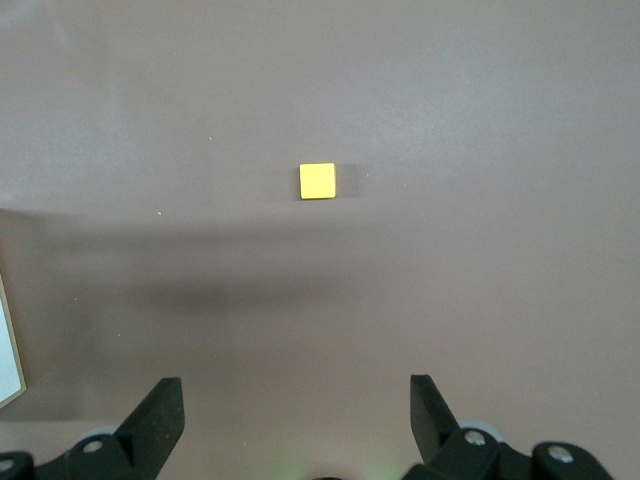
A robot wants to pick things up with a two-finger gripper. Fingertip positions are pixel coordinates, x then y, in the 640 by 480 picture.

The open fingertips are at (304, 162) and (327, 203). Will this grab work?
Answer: Yes

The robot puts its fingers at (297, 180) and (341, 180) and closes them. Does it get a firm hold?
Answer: Yes

